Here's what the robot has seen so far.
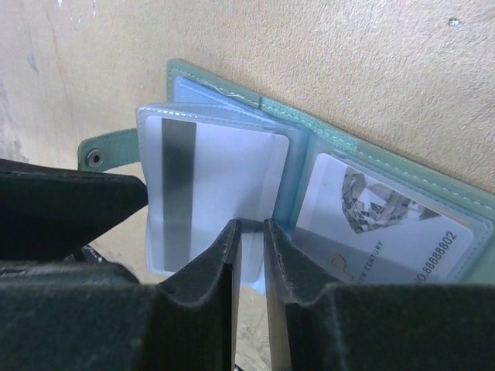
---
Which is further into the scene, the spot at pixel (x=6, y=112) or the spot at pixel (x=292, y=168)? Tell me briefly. the spot at pixel (x=6, y=112)
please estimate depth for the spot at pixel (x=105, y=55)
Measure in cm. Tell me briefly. 20.0 centimetres.
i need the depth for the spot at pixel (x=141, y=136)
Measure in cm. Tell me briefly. 12.9 centimetres.
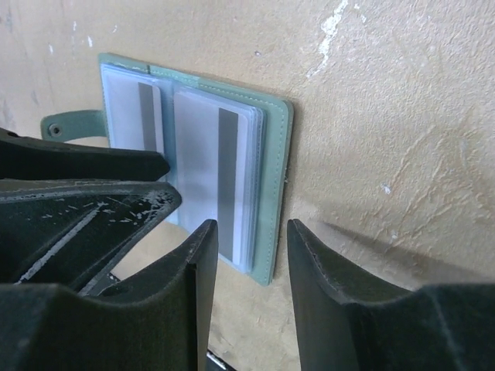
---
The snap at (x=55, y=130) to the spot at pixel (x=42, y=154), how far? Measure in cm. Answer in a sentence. The distance is about 6.1 centimetres.
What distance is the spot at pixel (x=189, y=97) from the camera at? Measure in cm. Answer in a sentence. The camera is 17.0 centimetres from the spot at pixel (x=189, y=97).
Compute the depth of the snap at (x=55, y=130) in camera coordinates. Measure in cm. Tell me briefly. 22.8 centimetres or so.
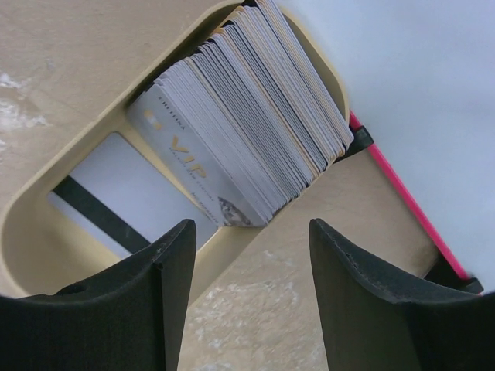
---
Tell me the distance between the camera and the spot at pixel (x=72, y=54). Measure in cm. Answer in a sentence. The camera is 18.3 centimetres from the spot at pixel (x=72, y=54).
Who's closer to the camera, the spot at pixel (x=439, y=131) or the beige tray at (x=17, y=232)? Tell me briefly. The beige tray at (x=17, y=232), I think.
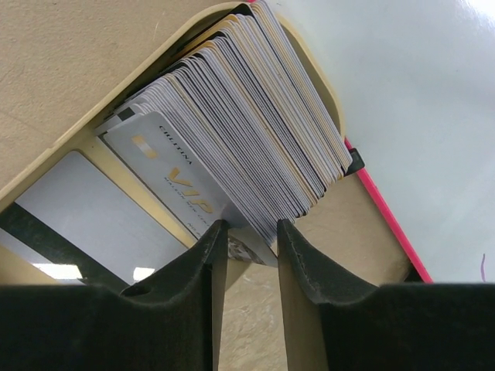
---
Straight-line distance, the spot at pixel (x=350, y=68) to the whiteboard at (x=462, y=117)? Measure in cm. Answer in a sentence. I get 6.8 centimetres.
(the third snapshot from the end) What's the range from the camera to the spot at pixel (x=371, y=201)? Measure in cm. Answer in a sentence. That's 13.4 centimetres.
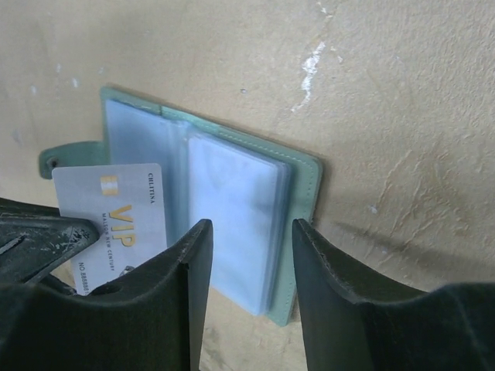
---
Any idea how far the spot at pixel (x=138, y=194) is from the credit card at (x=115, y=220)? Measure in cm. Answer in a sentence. My estimate is 2.0 centimetres.
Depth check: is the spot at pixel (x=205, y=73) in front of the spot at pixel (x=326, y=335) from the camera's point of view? Nope
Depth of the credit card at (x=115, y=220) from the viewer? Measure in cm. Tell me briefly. 18.8 centimetres.
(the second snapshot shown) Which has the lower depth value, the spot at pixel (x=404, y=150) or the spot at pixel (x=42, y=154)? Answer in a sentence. The spot at pixel (x=404, y=150) is closer.
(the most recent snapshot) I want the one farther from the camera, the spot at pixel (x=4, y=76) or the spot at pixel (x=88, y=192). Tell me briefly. Probably the spot at pixel (x=4, y=76).
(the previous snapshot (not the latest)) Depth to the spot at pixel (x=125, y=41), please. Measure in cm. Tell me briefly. Roughly 16.1 centimetres.
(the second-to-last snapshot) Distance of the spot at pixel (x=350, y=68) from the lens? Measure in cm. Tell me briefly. 17.4 centimetres from the camera.
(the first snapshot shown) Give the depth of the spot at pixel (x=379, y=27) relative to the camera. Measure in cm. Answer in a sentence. Its depth is about 9.9 centimetres.
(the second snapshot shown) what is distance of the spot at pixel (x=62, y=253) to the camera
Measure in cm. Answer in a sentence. The spot at pixel (x=62, y=253) sits about 14.6 centimetres away.
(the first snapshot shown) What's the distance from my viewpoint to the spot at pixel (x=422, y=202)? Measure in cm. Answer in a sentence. It's 10.5 centimetres away.
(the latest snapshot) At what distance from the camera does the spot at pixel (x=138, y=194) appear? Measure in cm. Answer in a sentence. I'd say 18.6 centimetres.
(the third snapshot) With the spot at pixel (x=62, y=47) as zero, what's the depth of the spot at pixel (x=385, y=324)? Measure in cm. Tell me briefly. -12.0 centimetres.
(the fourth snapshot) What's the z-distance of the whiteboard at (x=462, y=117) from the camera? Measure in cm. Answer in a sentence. That's 17.9 centimetres.
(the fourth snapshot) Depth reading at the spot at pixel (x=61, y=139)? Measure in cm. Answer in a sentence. I'd estimate 14.8 centimetres.
